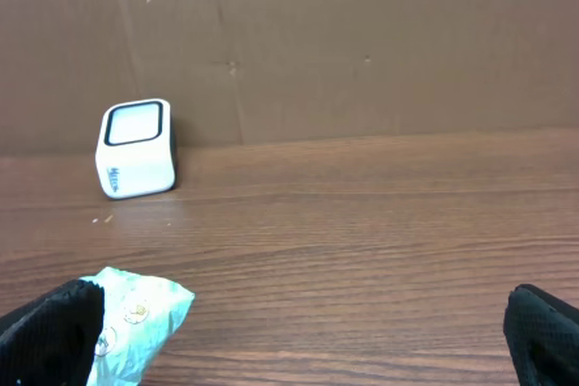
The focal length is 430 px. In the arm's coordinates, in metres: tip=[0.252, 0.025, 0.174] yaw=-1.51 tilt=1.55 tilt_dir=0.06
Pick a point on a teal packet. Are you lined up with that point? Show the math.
Teal packet: pixel (147, 300)
Going straight down, the gripper lands: below the image
Gap right in the image ≈ -0.086 m
Gap up in the image ≈ 0.083 m
Image right, in the arm's axes = (cos(yaw), sin(yaw)) = (cos(-1.51), sin(-1.51)) = (0.061, -0.998)
Image up, in the arm's axes = (-sin(yaw), cos(yaw)) = (0.998, 0.061)
Move = gap right · image right + gap up · image up = -0.086 · (0.061, -0.998) + 0.083 · (0.998, 0.061) = (0.078, 0.091) m
Target = tip + move = (0.252, 0.025) + (0.078, 0.091) = (0.330, 0.116) m
Length of the move = √(0.078² + 0.091²) = 0.120 m
Lined up (within 0.02 m)? 0.120 ≥ 0.02, so no
